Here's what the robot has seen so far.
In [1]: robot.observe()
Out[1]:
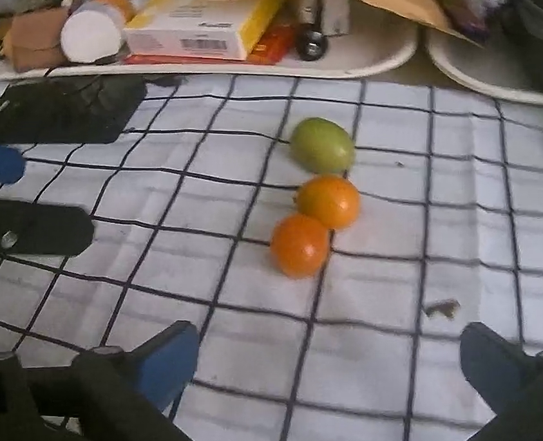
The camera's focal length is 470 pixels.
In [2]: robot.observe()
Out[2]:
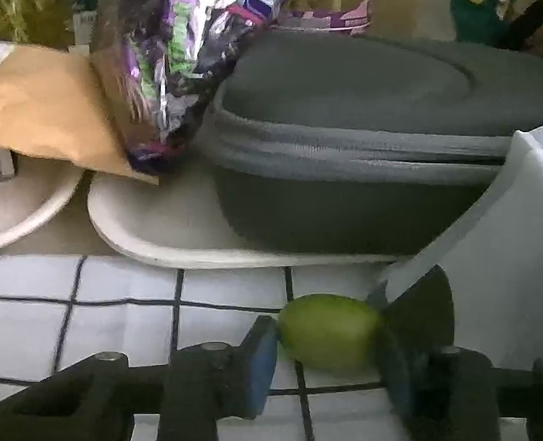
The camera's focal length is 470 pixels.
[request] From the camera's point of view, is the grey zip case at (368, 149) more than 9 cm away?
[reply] Yes
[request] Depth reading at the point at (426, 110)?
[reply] Roughly 16.3 cm
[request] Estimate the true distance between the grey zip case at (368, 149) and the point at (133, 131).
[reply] Roughly 12.4 cm
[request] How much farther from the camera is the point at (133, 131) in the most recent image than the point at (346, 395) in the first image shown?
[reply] 4.5 cm
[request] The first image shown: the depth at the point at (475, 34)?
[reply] Roughly 31.0 cm
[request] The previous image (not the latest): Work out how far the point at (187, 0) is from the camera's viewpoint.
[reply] Roughly 38.0 cm
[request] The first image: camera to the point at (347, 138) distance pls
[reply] Roughly 26.1 cm
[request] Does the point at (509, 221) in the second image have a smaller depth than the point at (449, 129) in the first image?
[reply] Yes
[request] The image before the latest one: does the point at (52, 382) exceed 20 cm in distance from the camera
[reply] No
